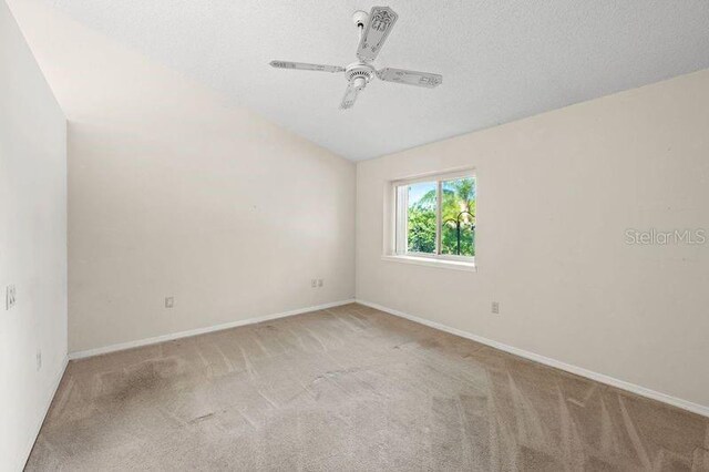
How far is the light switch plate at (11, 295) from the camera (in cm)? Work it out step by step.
Edges: (10, 284), (10, 309)
Real size: about 12.3 cm
Apparent size = 309 - 284 = 25 px
Focal length: about 310 px
Distance from the camera = focal length * real size / apparent size = 310 * 12.3 / 25 = 152.5 cm
